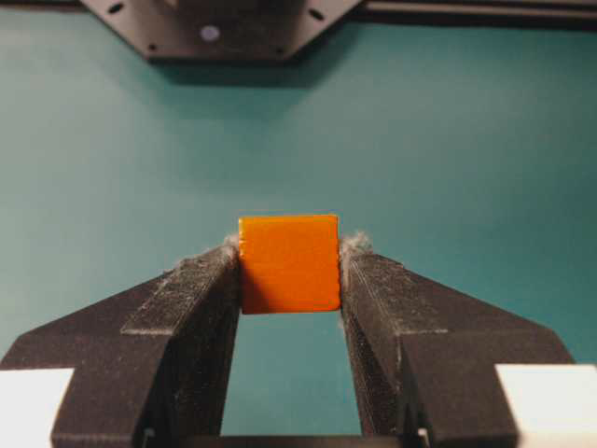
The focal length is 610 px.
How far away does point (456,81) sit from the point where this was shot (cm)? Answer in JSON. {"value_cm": 39.2}
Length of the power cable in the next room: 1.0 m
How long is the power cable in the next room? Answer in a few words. 1.0 m
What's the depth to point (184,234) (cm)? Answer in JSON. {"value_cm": 33.7}
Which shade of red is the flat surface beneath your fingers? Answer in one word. Teal
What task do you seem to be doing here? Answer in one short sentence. I seem to be picking up or moving an orange block with my gripper.
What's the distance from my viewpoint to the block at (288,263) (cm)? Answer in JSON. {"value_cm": 15.5}
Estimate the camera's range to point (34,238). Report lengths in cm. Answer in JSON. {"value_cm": 32.8}
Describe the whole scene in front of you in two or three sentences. Two dark gripper fingers reach in from the bottom of the view and meet on either side of an orange block. Behind them is a plain blue-green surface. A dark fixture with bolts or holes sits at the top edge.
